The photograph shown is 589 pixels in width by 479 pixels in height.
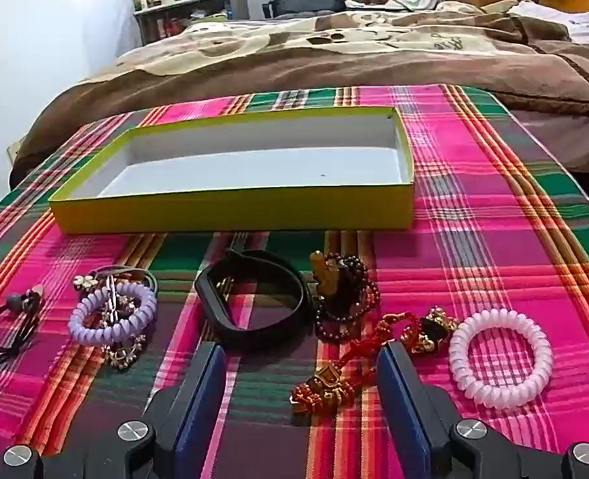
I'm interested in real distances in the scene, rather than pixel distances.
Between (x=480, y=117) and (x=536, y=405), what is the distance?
0.351m

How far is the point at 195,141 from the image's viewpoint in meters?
0.390

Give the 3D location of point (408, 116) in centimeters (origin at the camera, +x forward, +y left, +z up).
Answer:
(41.8, -12.5, 13.7)

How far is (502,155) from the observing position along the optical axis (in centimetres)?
32.6

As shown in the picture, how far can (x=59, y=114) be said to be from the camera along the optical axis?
0.853 meters

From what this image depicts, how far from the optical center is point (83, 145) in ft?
1.564

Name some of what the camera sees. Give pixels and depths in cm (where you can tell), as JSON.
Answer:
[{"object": "beaded bracelet", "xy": [347, 296]}, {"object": "yellow box", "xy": [235, 208], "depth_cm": 25.9}, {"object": "black band", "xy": [262, 336]}, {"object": "red-gold charm", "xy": [334, 389], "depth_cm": 16.0}, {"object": "white spiral tie", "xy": [461, 356]}, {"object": "purple spiral tie", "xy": [79, 317]}]

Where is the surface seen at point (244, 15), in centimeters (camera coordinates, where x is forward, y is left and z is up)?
(259.9, 36.6, 163.5)

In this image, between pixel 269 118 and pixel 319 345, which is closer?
pixel 319 345

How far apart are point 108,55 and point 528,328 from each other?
261.5cm

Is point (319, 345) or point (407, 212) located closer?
point (319, 345)

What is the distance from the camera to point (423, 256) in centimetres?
23.1

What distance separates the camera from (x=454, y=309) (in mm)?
194

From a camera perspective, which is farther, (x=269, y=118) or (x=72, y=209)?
(x=269, y=118)

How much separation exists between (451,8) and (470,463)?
1809mm

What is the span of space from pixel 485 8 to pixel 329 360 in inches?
93.31

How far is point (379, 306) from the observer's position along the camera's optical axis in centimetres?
20.3

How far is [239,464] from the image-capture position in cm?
14.0
